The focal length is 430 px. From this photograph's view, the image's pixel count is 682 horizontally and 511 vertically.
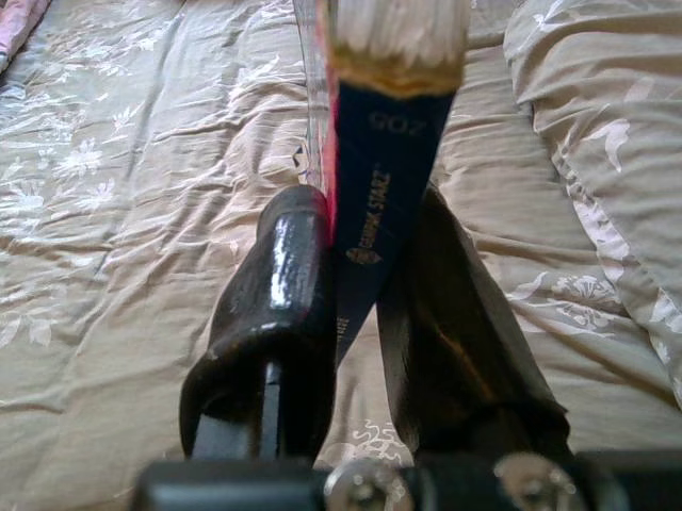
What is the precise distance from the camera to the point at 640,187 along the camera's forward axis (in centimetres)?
36.0

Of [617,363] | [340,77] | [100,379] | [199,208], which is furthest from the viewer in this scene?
[199,208]

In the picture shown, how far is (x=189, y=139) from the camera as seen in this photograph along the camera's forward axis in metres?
0.65

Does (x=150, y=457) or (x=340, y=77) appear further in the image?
(x=150, y=457)

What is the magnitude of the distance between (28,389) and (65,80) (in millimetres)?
635

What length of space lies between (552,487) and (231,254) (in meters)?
0.48

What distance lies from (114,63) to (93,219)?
0.41 meters

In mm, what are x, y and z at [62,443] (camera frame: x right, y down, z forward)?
(-265, 185, 411)

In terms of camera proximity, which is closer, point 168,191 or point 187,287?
point 187,287

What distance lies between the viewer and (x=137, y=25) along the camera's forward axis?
89.1 centimetres

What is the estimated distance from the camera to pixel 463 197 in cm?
50.2

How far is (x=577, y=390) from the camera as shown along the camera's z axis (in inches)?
13.88

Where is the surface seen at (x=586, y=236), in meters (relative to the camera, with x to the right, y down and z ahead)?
(0.256, -0.016, 0.429)

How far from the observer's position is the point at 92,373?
448 mm

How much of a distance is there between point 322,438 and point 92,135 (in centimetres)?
77.8

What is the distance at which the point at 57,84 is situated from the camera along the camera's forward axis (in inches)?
31.99

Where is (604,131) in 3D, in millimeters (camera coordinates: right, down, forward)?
(260, -117, 405)

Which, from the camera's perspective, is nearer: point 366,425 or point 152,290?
point 366,425

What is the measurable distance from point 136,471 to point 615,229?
1.589 ft

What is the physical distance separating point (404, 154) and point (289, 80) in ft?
2.25

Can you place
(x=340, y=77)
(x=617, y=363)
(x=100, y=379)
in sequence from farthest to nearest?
(x=100, y=379), (x=617, y=363), (x=340, y=77)

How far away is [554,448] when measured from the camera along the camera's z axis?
0.07 metres

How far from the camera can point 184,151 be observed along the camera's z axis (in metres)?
0.64
